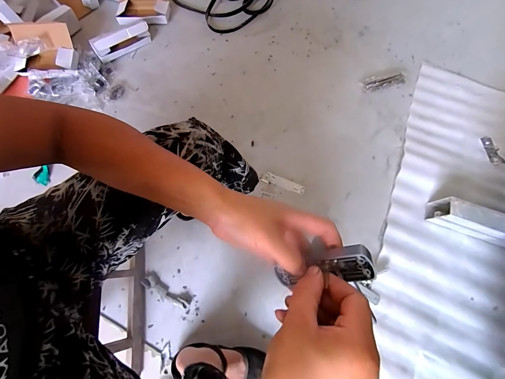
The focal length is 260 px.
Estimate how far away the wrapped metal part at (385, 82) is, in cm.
96.6
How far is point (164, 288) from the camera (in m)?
0.715
